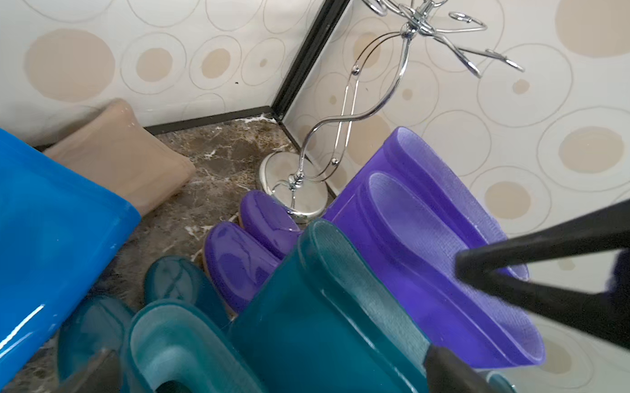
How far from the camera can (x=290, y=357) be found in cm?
20.4

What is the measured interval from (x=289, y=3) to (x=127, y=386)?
568mm

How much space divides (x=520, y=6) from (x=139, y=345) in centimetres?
55.6

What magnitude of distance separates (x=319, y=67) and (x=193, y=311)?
620mm

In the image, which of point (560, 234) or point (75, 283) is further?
point (75, 283)

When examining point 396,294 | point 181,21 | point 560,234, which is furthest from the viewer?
point 181,21

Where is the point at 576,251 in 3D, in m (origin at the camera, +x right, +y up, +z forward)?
(0.099, -0.020, 0.133)

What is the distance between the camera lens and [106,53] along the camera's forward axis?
37.3 centimetres

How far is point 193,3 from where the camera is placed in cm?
40.4

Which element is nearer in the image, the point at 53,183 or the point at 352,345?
the point at 352,345

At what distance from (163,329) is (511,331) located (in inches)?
8.98

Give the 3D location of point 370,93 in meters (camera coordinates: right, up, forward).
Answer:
(0.102, 0.188, 0.608)

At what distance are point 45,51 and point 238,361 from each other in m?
0.42

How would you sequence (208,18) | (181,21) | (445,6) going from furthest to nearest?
(445,6), (208,18), (181,21)

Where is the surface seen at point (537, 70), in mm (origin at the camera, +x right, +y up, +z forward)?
(293, 160, 454)

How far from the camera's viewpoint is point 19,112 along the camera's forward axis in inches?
13.59

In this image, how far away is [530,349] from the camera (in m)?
0.23

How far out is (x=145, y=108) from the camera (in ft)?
1.59

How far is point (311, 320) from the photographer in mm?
191

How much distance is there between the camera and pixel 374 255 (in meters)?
0.23

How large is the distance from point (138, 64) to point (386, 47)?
0.42 m

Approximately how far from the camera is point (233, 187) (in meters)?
0.51

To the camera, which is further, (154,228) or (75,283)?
(154,228)
